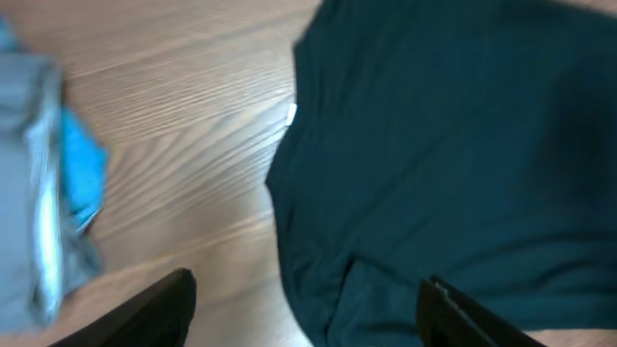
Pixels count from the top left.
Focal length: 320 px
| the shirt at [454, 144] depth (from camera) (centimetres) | 40.9 |
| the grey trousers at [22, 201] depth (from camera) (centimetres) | 26.5 |
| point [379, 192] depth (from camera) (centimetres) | 39.0 |
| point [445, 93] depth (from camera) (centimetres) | 41.0 |
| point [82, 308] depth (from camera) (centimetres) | 33.2 |
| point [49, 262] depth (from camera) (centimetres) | 28.3 |
